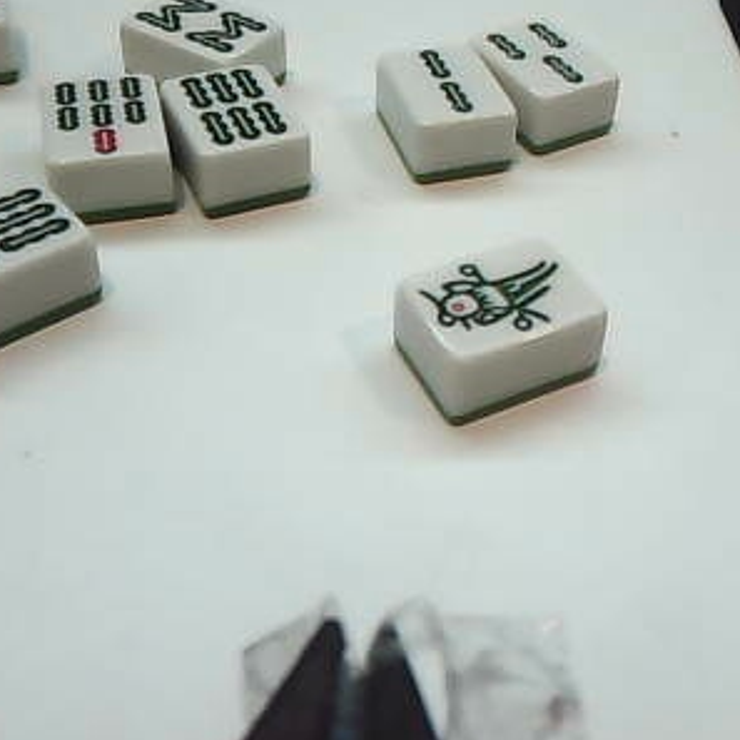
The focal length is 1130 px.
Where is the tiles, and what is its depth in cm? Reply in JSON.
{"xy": [499, 327], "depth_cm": 26.5}
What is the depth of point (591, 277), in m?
0.31
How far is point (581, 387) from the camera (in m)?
0.28
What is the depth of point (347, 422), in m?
0.27
